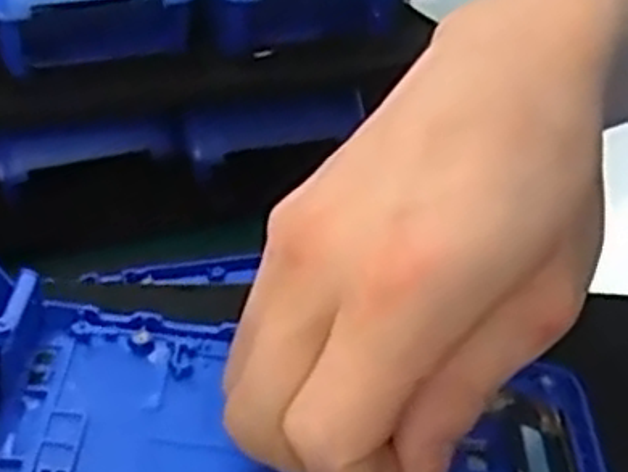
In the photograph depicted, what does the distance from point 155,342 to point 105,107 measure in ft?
0.52

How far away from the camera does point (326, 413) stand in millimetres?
219

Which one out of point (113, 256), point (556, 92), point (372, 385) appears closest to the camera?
point (372, 385)

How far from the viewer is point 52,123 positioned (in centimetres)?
40.6

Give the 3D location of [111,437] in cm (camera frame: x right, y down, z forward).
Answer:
(-5.2, 5.1, 25.9)

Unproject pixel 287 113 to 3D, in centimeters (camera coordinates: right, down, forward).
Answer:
(-1.1, -5.3, 42.2)

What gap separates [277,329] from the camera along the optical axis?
9.21 inches

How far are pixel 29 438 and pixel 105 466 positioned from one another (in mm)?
22

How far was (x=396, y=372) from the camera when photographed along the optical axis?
0.21 m

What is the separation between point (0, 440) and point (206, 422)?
5.2 centimetres

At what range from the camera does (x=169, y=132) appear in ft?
1.39

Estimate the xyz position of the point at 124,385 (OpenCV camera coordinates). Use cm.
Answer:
(-5.1, 4.0, 27.4)

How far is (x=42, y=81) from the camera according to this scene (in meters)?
0.41

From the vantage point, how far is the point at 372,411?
217mm

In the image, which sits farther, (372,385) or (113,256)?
(113,256)

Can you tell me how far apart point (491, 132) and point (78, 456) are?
130 millimetres

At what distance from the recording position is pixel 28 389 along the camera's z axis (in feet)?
0.89

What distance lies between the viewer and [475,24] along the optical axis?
0.28 m

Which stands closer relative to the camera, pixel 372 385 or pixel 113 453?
pixel 372 385

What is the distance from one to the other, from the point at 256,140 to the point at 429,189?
209 mm

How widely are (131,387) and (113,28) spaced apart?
18.4 centimetres

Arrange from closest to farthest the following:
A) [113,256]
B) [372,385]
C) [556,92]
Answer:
1. [372,385]
2. [556,92]
3. [113,256]
